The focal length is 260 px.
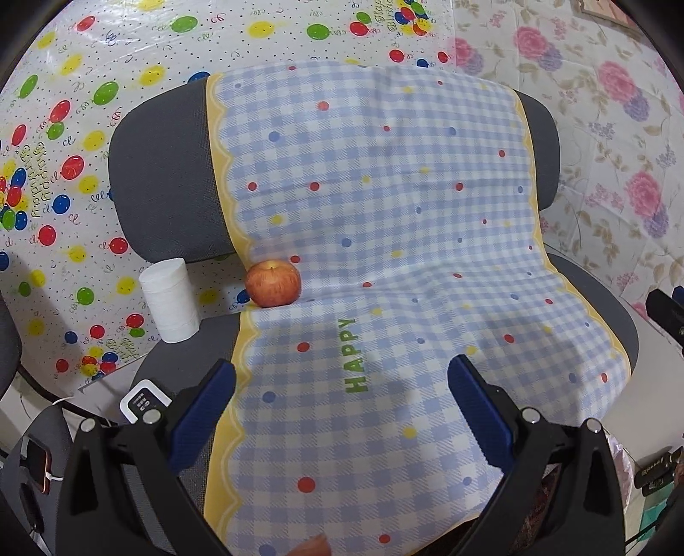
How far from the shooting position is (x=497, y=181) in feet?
1.30

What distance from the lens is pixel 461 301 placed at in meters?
0.34

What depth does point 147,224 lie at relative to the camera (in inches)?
11.76

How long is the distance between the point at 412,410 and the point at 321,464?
0.328 feet

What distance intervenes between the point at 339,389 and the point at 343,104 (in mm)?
354

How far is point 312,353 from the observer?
1.003 feet

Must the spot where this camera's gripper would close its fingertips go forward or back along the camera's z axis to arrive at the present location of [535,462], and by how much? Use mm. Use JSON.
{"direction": "back", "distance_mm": 88}

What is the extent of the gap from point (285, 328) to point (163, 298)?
17.3 centimetres

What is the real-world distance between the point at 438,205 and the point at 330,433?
370 mm

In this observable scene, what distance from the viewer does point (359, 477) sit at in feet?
0.61

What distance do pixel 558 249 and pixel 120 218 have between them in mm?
975

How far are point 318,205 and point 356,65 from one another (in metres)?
0.22

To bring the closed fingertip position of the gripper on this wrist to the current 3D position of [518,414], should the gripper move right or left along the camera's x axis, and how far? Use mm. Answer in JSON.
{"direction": "right", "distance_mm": 57}

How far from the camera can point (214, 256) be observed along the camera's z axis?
36.2 cm

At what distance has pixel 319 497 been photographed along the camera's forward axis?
173mm

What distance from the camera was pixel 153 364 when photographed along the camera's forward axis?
0.29 meters

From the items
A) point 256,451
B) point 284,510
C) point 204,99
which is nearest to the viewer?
point 284,510

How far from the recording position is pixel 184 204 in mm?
304

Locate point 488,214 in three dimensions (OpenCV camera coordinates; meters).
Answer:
(0.275, -0.140, 0.424)

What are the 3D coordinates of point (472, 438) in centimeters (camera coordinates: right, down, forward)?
(12.1, 13.8, 19.5)

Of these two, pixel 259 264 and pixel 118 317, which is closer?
pixel 259 264

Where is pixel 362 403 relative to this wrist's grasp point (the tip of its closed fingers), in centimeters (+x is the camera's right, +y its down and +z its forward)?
(2.1, 7.8, 11.5)

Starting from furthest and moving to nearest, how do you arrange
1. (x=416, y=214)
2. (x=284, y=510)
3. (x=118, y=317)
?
(x=118, y=317) > (x=416, y=214) > (x=284, y=510)

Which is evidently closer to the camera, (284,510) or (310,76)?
(284,510)

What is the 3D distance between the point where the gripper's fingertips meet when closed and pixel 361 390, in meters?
0.14

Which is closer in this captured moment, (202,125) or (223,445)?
(223,445)

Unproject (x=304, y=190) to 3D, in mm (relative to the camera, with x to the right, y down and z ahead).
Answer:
(-50, -131, 332)
